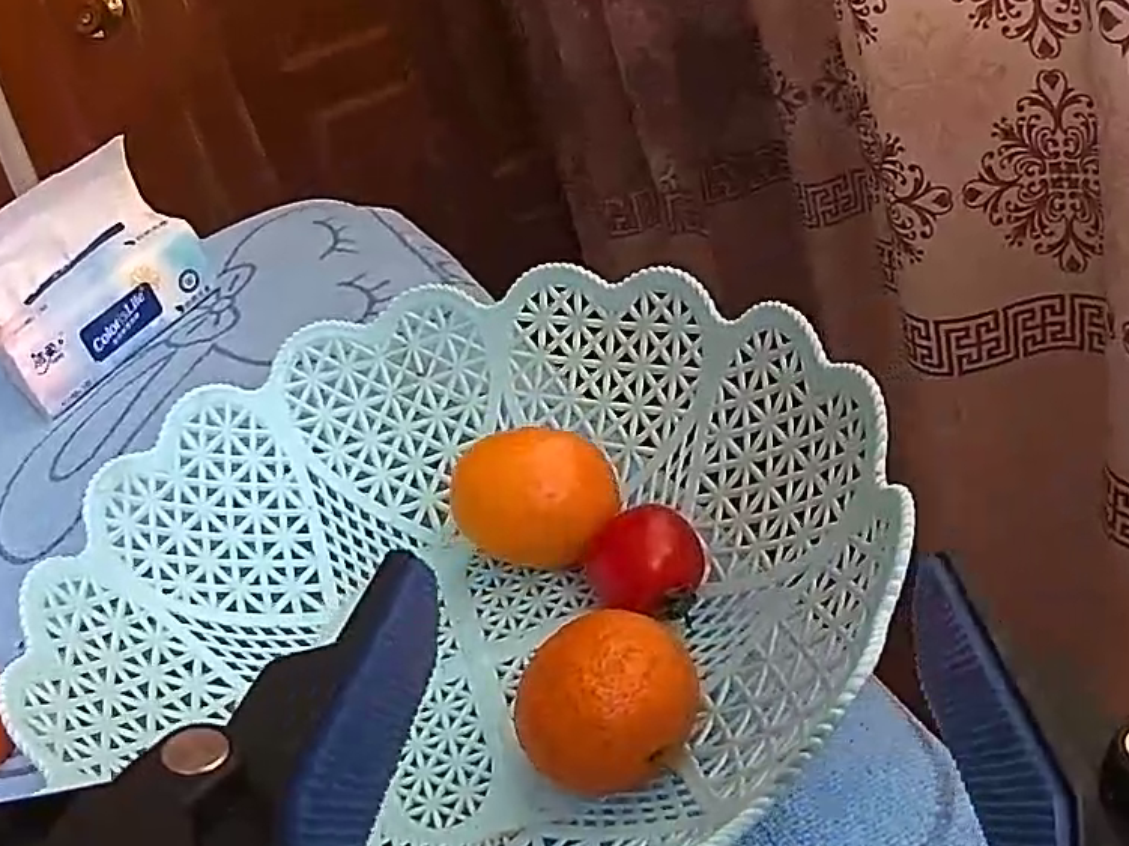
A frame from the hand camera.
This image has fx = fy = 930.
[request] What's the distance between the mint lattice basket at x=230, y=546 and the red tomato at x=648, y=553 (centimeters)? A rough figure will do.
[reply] Roughly 13 cm.
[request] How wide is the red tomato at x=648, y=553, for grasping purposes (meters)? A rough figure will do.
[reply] That'd be about 0.03 m.
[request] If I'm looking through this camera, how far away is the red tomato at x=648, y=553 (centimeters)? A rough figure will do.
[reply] I'd say 22 cm.
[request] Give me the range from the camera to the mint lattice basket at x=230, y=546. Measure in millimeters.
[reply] The camera is 245 mm from the mint lattice basket at x=230, y=546.
